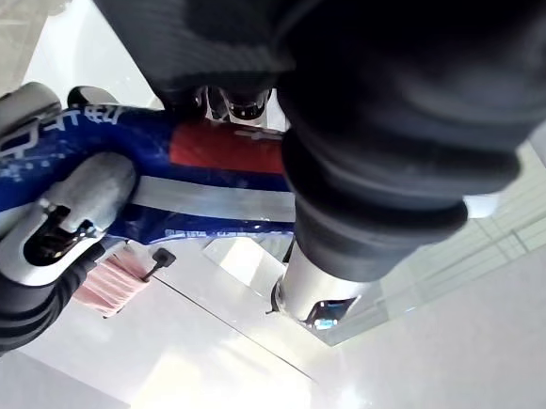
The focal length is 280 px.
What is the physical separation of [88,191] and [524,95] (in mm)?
161

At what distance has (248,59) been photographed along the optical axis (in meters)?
0.07

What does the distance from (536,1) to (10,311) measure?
21.7cm

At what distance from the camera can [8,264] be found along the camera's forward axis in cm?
13.5

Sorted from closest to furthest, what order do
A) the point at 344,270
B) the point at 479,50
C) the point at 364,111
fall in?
the point at 479,50 → the point at 364,111 → the point at 344,270

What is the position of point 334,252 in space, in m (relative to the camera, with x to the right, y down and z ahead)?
(0.026, 0.020, 0.118)

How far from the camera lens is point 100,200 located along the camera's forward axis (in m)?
0.14

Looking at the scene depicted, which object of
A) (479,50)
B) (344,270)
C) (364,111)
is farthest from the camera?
(344,270)

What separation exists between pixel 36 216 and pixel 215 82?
114 mm

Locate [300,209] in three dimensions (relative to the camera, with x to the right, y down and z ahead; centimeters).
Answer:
(1.1, 0.2, 10.9)

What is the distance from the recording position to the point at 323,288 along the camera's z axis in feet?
0.47

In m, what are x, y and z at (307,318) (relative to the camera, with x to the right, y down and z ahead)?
(0.019, 0.065, 0.159)

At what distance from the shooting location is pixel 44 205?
135 mm

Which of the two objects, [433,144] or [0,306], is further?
[0,306]

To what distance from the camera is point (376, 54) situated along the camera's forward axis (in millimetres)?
77

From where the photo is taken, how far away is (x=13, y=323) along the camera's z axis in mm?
148

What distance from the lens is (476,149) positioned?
63 mm

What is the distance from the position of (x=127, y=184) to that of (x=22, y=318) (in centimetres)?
8.9

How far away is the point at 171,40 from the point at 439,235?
93 mm

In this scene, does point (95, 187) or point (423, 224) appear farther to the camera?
point (95, 187)

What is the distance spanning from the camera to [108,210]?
13.6cm

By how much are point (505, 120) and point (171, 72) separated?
0.272 ft
